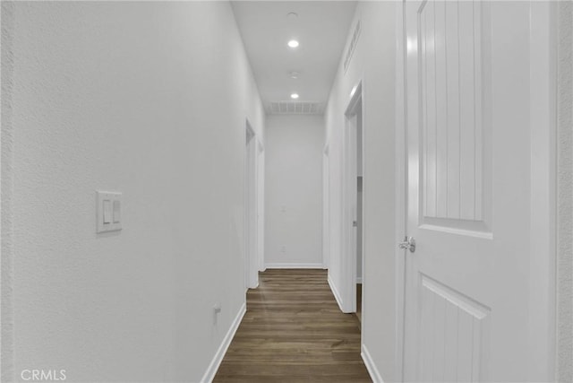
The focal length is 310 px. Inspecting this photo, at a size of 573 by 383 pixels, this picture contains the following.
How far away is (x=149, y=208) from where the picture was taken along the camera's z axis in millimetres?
1144

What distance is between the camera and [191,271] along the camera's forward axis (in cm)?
158

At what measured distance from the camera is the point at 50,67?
0.67 metres

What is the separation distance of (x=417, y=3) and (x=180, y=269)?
153 centimetres

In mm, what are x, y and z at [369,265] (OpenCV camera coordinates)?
(565, 500, 2102)

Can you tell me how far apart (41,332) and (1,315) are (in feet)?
0.47

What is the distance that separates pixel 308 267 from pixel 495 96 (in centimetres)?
481

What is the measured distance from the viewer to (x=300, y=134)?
5.43 metres

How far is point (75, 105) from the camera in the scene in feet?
2.47

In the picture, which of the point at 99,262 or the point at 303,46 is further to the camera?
the point at 303,46

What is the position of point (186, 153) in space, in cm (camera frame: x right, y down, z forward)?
(-50, -19, 153)

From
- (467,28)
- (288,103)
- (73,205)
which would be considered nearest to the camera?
(73,205)

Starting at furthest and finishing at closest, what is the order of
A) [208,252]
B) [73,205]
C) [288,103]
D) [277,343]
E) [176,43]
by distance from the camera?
[288,103], [277,343], [208,252], [176,43], [73,205]

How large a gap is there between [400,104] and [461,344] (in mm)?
993

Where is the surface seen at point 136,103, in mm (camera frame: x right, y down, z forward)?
(-508, -297, 1044)

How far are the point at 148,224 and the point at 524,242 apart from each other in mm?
1124

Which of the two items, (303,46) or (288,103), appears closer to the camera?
(303,46)

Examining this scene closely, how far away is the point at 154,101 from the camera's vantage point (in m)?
1.18

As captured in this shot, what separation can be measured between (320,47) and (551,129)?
2953 mm

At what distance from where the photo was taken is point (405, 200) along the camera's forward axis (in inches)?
54.8

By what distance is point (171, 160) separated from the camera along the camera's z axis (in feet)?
4.42

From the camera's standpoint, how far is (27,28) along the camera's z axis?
2.01ft

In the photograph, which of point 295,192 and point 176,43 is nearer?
point 176,43
